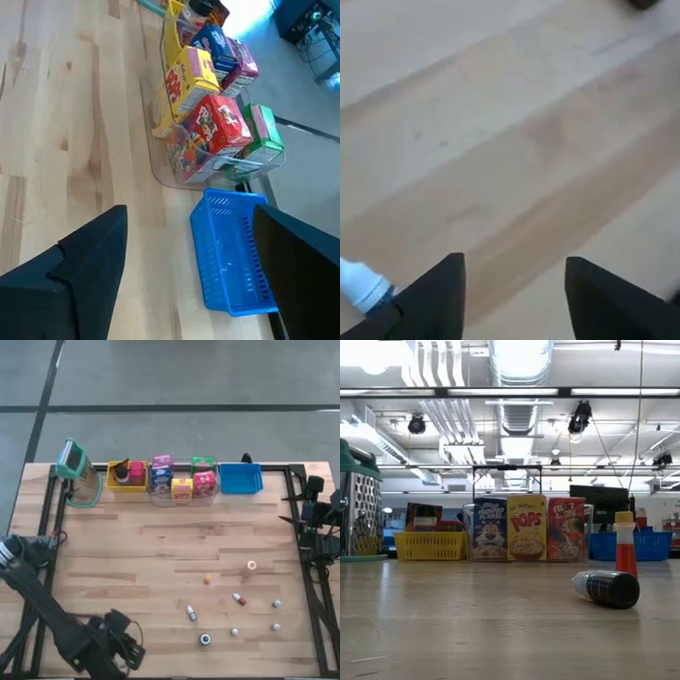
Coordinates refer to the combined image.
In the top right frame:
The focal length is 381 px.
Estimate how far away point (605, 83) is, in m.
0.22
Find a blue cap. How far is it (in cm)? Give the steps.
Pixel: (359, 281)
Edge pixels: (346, 296), (373, 269)
Apparent size = √((373 − 346)² + (296 − 269)²) = 38 px
Physical size ≈ 1.6 cm
Depth = focal length × physical size ÷ apparent size = 381 × 1.6 ÷ 38 = 16.0 cm
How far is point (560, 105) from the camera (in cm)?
21.3
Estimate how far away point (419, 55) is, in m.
0.19
